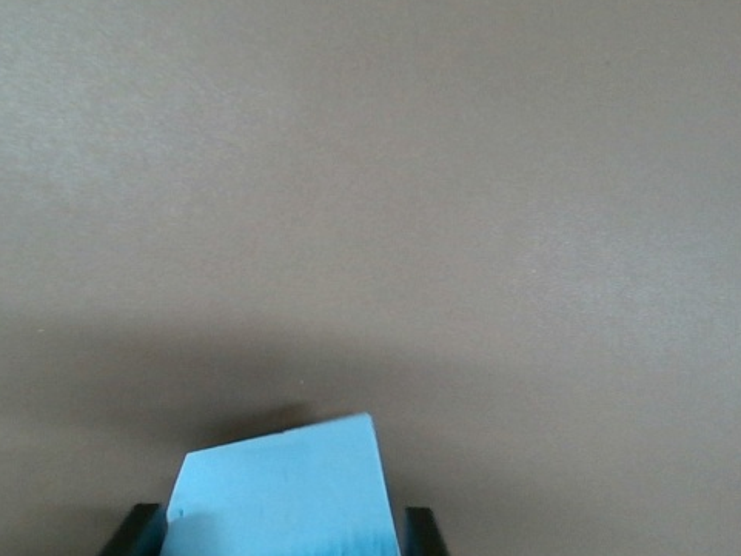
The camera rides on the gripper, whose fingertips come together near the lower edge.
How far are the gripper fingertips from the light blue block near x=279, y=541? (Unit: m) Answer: 0.025m
